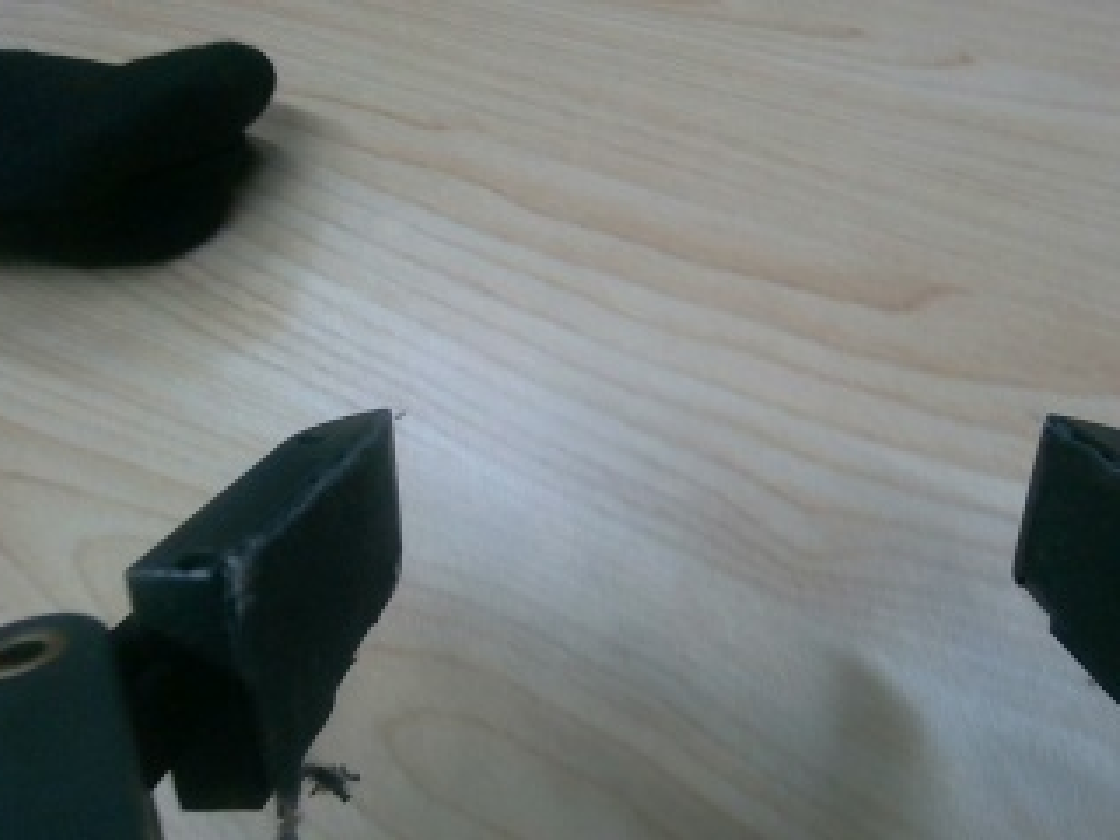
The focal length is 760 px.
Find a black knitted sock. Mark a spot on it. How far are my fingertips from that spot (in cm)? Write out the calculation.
Where the fingertips would meet: at (692, 463), depth ≈ 11.2 cm
Black knitted sock: at (68, 159), depth ≈ 15.9 cm
Ahead = object depth - fingertip depth = 15.9 - 11.2 = 4.7 cm
Right of the fingertips ≈ -12.8 cm
Down from the fingertips ≈ -6.2 cm
Distance = √(ahead² + right² + down²) = √(4.7² + (-12.8)² + (-6.2)²) = 15.0 cm
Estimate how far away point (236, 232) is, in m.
0.180
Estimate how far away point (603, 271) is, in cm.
17.1
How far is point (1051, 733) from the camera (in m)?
0.114
